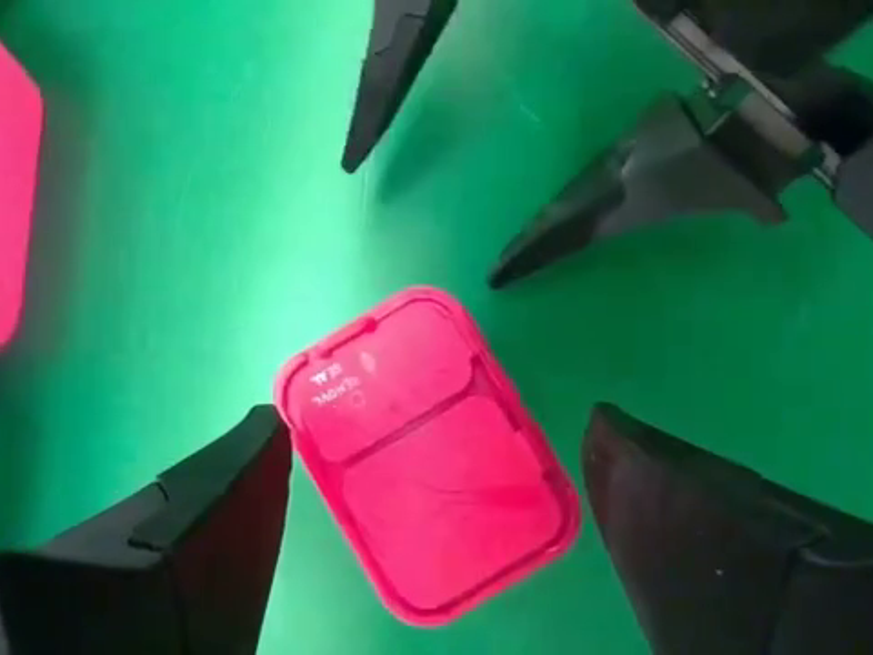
Can you tell me the distance from the gripper's fingers to the glossy pink cube box @ (437, 473) in millimeters?
=> 19
